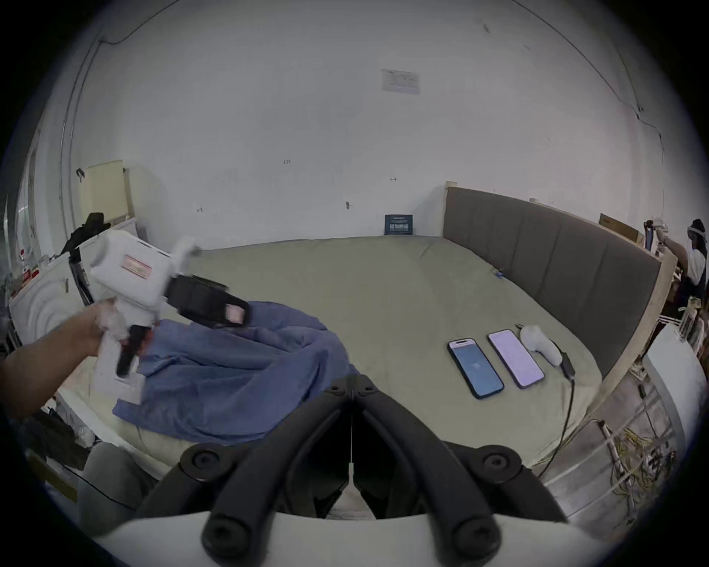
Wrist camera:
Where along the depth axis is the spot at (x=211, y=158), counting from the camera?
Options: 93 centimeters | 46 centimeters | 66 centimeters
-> 93 centimeters
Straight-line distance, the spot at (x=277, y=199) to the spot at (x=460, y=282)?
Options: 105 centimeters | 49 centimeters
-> 105 centimeters
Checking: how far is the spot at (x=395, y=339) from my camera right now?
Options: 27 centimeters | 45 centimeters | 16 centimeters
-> 45 centimeters
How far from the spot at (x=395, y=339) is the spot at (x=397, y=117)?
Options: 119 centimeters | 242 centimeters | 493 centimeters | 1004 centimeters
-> 119 centimeters
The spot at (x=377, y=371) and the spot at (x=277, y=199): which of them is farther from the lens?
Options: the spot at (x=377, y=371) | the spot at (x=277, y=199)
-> the spot at (x=277, y=199)
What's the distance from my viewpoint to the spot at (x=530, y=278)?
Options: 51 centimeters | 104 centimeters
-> 51 centimeters
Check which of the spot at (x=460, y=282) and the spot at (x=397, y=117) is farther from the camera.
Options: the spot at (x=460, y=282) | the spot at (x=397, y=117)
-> the spot at (x=397, y=117)
